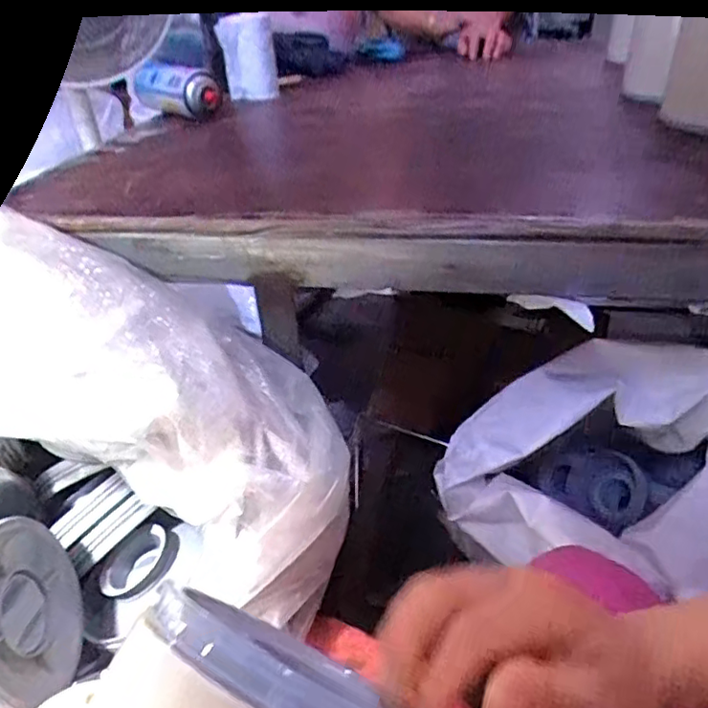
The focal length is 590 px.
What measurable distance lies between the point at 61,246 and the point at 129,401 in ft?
0.481

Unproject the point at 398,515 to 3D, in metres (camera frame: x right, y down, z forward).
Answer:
(0.088, 0.320, 1.181)

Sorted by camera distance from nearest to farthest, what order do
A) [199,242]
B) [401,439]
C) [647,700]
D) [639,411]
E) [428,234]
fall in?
[647,700] < [428,234] < [199,242] < [639,411] < [401,439]

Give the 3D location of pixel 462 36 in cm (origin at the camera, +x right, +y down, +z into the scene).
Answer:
(22.8, -66.7, 124.9)

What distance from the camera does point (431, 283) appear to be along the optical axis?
0.486 metres

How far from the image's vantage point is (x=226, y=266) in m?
0.527

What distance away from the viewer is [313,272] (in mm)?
513

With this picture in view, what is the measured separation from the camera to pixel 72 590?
1.658 feet

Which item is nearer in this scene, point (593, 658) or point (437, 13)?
point (593, 658)

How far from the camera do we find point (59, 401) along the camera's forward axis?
470 mm

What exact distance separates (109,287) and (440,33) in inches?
44.22

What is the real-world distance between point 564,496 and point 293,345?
0.435 meters

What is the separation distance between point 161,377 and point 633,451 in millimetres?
566

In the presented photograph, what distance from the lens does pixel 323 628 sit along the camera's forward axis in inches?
20.27

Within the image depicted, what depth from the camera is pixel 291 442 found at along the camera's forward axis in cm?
49.8

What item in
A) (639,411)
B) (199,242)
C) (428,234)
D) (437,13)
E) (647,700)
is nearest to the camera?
(647,700)

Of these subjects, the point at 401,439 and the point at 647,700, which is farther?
the point at 401,439

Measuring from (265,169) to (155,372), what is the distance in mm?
597

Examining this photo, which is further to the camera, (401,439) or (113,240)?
(401,439)

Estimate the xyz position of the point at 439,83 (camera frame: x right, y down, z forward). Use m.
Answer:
(0.133, -0.418, 0.920)

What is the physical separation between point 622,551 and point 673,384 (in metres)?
0.176

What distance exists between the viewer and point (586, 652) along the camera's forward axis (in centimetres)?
23.5

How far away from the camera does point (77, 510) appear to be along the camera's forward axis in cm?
56.6
